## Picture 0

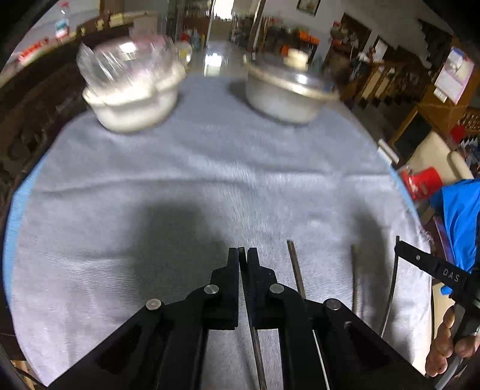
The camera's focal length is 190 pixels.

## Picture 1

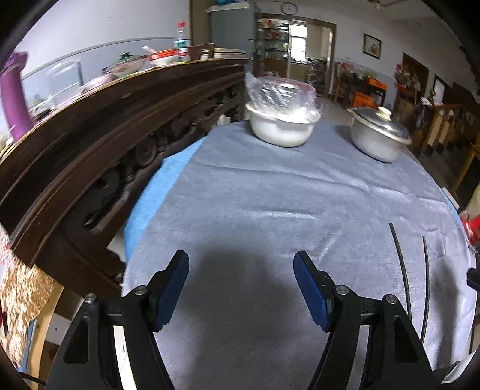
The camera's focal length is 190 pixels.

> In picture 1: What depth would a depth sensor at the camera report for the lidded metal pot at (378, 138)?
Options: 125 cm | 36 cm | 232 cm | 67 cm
36 cm
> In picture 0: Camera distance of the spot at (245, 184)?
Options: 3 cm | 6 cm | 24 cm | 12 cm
24 cm
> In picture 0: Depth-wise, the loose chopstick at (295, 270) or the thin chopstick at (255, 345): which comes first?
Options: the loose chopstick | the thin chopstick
the thin chopstick
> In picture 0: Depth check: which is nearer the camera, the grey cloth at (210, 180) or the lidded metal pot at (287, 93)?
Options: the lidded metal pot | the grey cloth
the grey cloth
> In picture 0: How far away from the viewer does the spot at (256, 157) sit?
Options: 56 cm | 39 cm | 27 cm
27 cm
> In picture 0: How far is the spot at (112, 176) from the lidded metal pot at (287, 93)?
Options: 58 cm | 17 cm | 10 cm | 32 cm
32 cm
